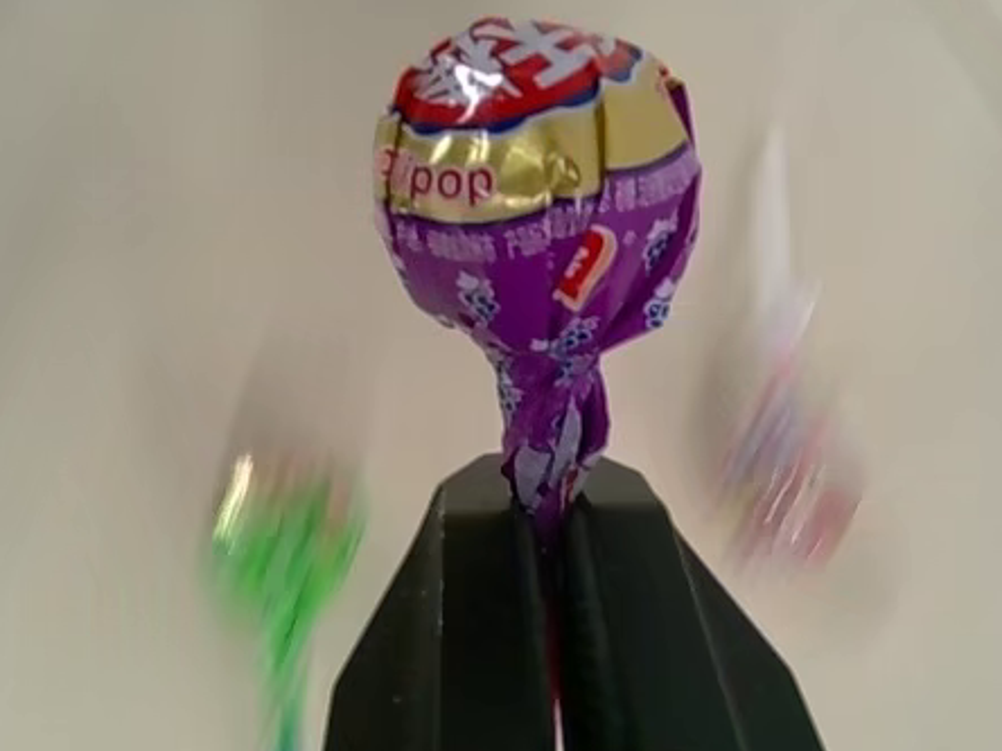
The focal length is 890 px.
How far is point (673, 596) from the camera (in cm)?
7.1
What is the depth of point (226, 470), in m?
0.170
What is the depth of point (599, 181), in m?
0.072
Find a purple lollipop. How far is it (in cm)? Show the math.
Pixel: (538, 188)
Edges: (375, 180), (665, 321)
Size in pixels = √((665 - 375)² + (321 - 180)²) = 322 px
Physical size ≈ 2.8 cm
Distance from the camera = focal length · physical size / size in pixels = 890 · 2.8 / 322 = 7.7 cm
